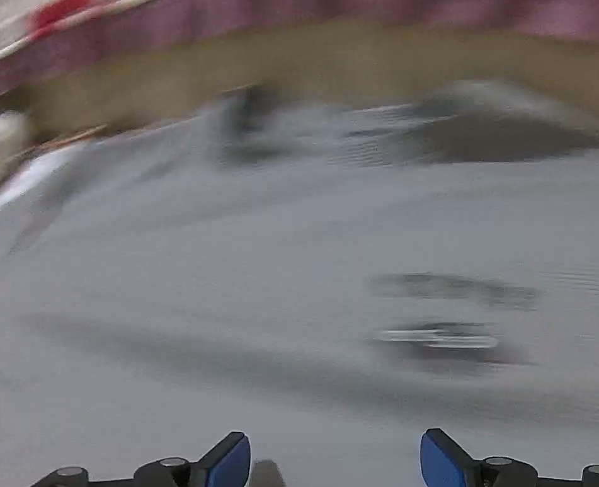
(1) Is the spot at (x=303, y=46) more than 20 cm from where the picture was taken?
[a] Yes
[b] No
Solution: [a] Yes
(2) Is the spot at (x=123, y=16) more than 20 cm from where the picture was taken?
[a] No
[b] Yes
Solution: [b] Yes
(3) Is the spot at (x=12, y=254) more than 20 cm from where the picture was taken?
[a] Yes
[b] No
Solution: [a] Yes
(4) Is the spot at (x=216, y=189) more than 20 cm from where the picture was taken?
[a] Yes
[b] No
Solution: [a] Yes
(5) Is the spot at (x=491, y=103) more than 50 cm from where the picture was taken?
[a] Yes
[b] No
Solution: [b] No
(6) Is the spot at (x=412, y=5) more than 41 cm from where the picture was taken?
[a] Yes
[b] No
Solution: [b] No
